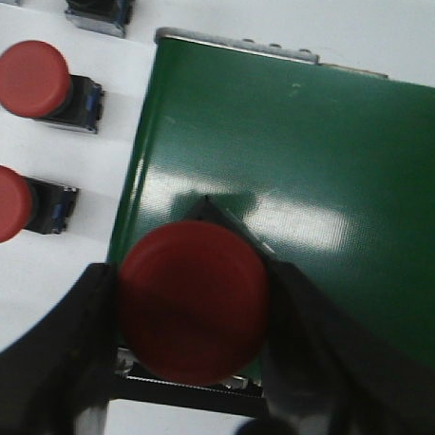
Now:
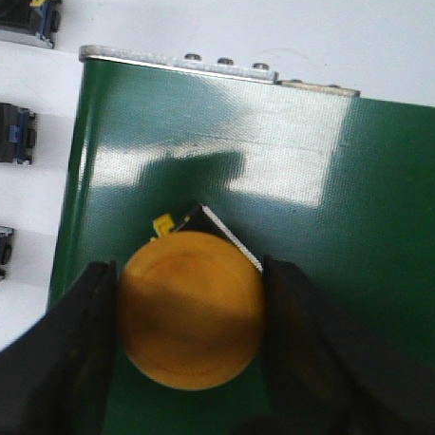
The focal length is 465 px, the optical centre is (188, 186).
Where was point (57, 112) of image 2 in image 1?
[122, 91]
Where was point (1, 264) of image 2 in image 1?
[65, 216]
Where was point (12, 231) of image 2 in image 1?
[77, 189]
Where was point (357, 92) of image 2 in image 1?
[385, 76]
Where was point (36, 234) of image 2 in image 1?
[96, 194]
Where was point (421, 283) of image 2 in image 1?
[431, 242]
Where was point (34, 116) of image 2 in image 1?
[103, 93]
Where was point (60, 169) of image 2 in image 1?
[120, 140]
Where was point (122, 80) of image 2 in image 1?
[189, 57]
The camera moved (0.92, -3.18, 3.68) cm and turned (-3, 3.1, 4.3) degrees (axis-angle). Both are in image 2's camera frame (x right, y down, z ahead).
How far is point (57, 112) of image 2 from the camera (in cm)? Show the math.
Match in image 1: (122, 91)
Lens distortion: small
With the camera's turn undone = (122, 91) rotated by (3, -3.1, -4.3) degrees = (87, 71)
Disparity in y = 71 - 112 = -41 px
Pixels from centre = 71 - 186 = -115 px
Depth = (focal length * move down - pixels from centre * move ahead) / disparity = (465 * (-3.18) - (-115) * 3.68) / (-41) = (-1478.7 - (-423.2)) / (-41) = -1055.5 / (-41) = 25.7 cm
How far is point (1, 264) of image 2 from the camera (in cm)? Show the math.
Match in image 1: (65, 216)
Lens distortion: small
With the camera's turn undone = (65, 216) rotated by (3, -3.1, -4.3) degrees = (40, 202)
Disparity in y = 202 - 264 = -62 px
Pixels from centre = 202 - 186 = 16 px
Depth = (focal length * move down - pixels from centre * move ahead) / disparity = (465 * (-3.18) - 16 * 3.68) / (-62) = (-1478.7 - 58.88) / (-62) = -1537.58 / (-62) = 24.8 cm
